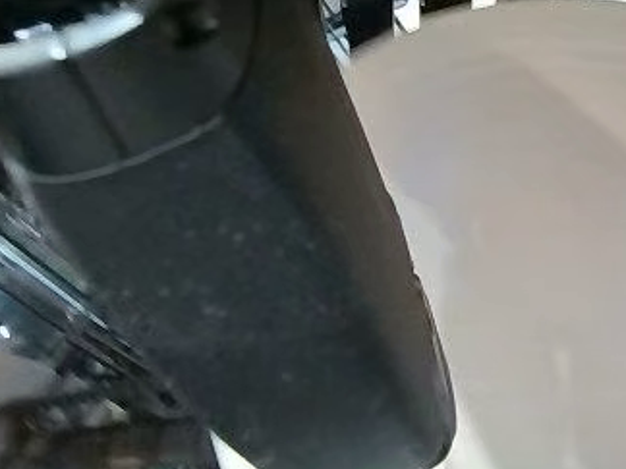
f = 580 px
measured depth of pixel column 485, row 400: 16 centimetres.
estimated depth of pixel column 325, row 412: 8 centimetres.
pixel column 333, row 327 camera depth: 7 centimetres.
depth of pixel column 507, row 213: 15 centimetres.
pixel column 590, row 211 / pixel column 333, row 327 distance: 10 centimetres.
